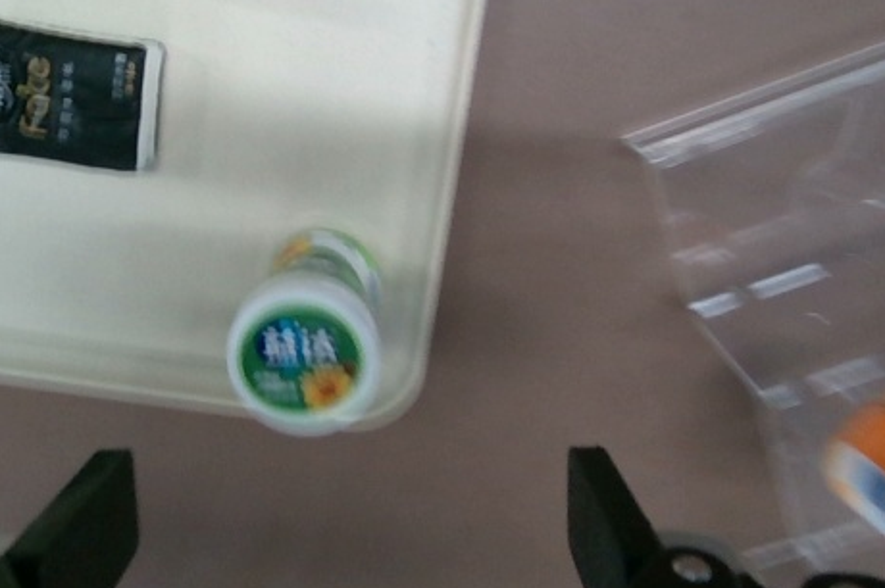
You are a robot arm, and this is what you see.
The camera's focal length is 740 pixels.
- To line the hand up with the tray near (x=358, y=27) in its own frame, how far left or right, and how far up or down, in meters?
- 0.011 m left, then 0.106 m up
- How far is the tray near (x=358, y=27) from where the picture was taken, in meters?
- 0.319 m
